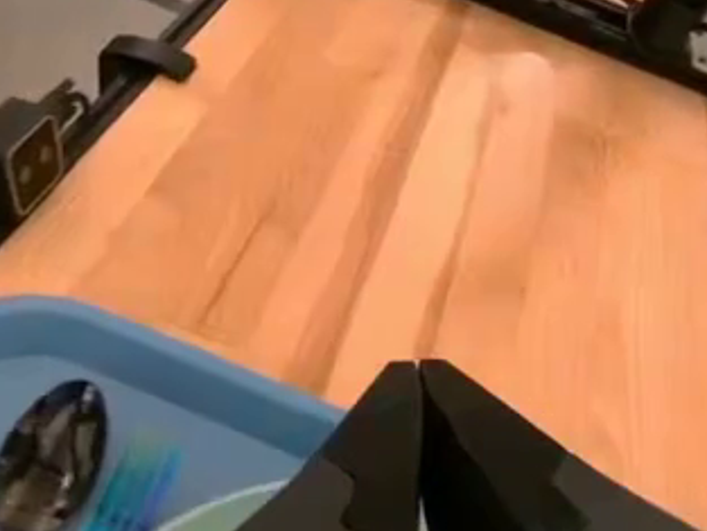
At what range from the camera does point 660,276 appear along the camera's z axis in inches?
19.73

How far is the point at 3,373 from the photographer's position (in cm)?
33.2

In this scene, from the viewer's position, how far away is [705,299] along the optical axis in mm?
497

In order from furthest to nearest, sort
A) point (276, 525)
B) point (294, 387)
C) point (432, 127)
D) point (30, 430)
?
point (432, 127) → point (294, 387) → point (30, 430) → point (276, 525)

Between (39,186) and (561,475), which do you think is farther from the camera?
(39,186)

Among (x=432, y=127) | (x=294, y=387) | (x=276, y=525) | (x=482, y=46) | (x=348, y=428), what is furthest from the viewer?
(x=482, y=46)

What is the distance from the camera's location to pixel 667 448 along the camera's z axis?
1.327 feet

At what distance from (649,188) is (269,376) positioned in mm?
355

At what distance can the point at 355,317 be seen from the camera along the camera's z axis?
1.348ft

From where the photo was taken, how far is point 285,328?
15.52 inches

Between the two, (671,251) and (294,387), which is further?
(671,251)

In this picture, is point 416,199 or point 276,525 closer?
point 276,525

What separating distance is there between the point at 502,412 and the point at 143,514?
0.260 m

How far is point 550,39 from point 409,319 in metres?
0.393

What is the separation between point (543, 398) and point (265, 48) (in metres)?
0.336

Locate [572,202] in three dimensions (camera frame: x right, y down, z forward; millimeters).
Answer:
(159, -46, 530)

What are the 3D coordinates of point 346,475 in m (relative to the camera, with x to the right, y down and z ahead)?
(-0.001, 0.020, 0.068)

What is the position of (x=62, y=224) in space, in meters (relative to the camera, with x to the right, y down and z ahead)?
(-0.162, -0.023, 0.403)

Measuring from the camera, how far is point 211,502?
0.948ft

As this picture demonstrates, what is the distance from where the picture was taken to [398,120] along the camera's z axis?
54.5cm

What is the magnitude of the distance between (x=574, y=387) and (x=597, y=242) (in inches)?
5.21

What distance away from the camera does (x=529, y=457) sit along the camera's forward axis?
0.238 ft

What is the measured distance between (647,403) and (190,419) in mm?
259
